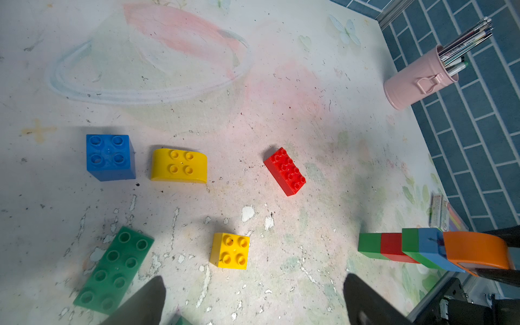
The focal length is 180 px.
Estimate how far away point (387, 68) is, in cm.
56.2
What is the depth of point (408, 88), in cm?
47.5
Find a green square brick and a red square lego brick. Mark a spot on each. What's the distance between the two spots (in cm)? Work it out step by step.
Green square brick: pixel (410, 233), depth ≈ 25.3 cm
Red square lego brick: pixel (279, 163), depth ≈ 26.9 cm
Difference in the image plane ≈ 20.3 cm
Depth difference = 26.9 − 25.3 = 1.6 cm
Total distance = √(difference in the image plane² + depth difference²) = √(20.3² + 1.6²) = 20.4 cm
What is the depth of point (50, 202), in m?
0.17
